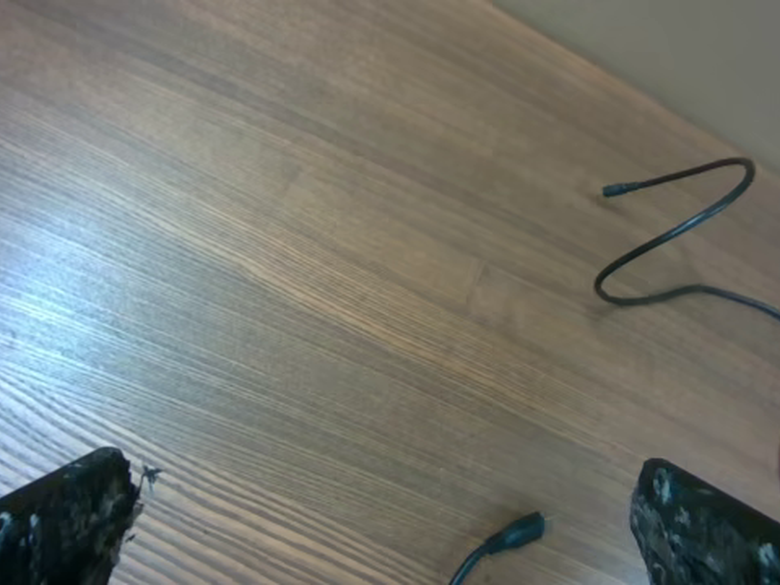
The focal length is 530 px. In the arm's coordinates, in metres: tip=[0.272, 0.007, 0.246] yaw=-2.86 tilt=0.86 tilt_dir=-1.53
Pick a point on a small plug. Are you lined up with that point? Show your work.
Small plug: pixel (524, 530)
Spot straight below the gripper: (274, 490)
Offset right in the image ≈ 0.164 m
Offset up in the image ≈ -0.023 m
Image right, in the arm's axes = (cos(yaw), sin(yaw)) = (cos(-2.86), sin(-2.86)) = (-0.961, -0.278)
Image up, in the arm's axes = (-sin(yaw), cos(yaw)) = (0.278, -0.961)
Move = offset right × image right + offset up × image up = 0.164 × (-0.961, -0.278) + (-0.023) × (0.278, -0.961) = (-0.164, -0.023) m
Target = tip + move = (0.272, 0.007) + (-0.164, -0.023) = (0.108, -0.016) m
Distance to move = √((-0.164)² + (-0.023)²) = 0.166 m
Lined up (within 0.02 m)? 0.166 ≥ 0.02, so no
